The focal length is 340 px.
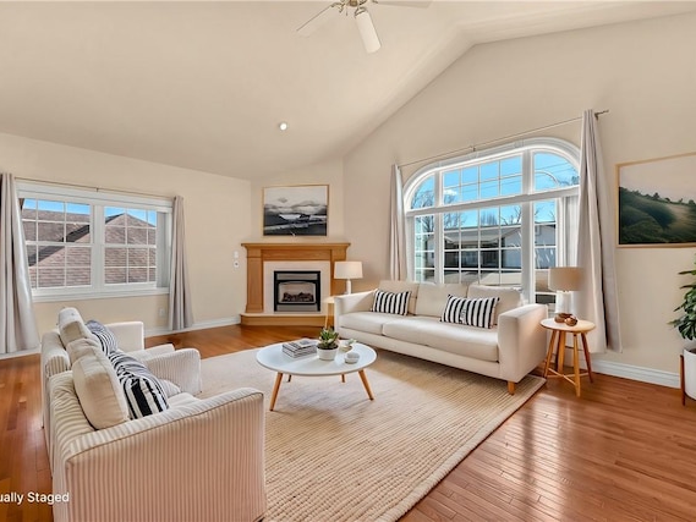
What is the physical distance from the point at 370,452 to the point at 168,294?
14.3 feet

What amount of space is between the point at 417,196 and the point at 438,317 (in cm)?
194

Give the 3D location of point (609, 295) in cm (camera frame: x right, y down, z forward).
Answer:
(246, 32, 315)

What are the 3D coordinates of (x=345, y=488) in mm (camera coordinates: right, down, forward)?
(-12, 1149, 1695)

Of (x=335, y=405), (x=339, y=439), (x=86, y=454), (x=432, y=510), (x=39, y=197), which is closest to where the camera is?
(x=86, y=454)

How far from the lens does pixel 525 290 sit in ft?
12.8

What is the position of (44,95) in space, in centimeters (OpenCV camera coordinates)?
(-308, -168, 341)

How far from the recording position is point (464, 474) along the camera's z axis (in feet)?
5.92

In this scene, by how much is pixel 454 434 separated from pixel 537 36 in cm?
414

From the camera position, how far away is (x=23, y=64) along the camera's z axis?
3026mm

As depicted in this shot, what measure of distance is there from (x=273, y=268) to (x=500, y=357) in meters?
4.11

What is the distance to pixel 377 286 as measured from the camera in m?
5.30

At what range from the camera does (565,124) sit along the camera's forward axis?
3474 millimetres

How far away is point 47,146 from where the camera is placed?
4147mm

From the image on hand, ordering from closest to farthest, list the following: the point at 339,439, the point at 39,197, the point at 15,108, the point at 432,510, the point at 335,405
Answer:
the point at 432,510, the point at 339,439, the point at 335,405, the point at 15,108, the point at 39,197

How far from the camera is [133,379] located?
4.61 feet

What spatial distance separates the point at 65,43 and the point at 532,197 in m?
4.76

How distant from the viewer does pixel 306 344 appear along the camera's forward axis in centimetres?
287

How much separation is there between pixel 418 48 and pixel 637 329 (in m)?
3.76

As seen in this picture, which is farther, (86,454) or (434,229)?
(434,229)

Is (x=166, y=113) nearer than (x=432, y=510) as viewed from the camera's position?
No

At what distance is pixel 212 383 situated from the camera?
10.3ft

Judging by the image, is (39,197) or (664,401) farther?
(39,197)
